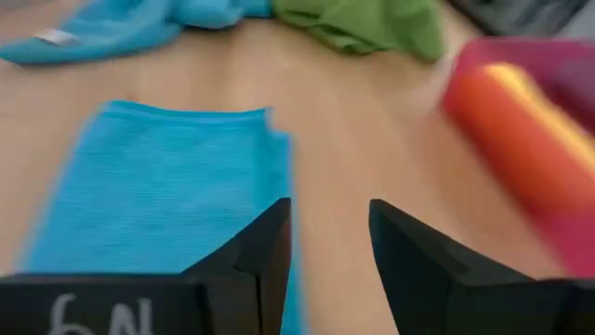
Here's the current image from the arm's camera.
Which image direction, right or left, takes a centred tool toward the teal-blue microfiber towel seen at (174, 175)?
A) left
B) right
A

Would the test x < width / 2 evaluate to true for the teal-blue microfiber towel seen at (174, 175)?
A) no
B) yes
B

